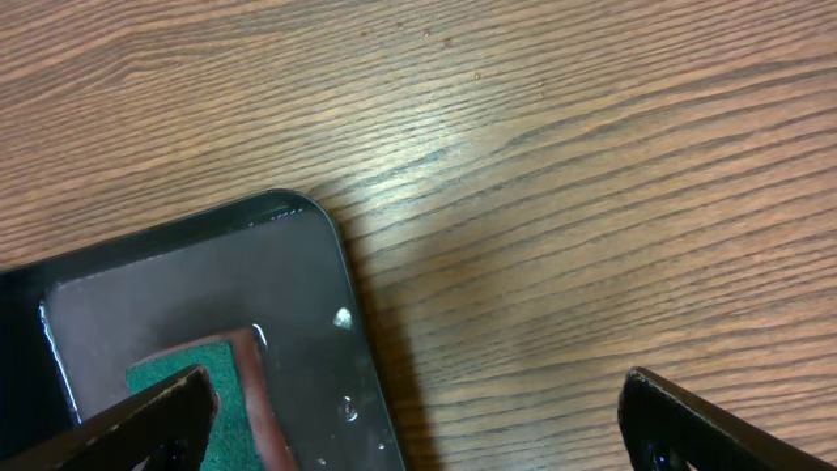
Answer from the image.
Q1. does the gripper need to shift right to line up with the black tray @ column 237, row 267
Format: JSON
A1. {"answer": false}

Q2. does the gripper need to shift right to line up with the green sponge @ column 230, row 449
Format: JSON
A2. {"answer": false}

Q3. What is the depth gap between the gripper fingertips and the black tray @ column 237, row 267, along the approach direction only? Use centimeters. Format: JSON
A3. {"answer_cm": 12.1}

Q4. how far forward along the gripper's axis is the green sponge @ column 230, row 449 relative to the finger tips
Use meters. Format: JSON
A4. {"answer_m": 0.068}

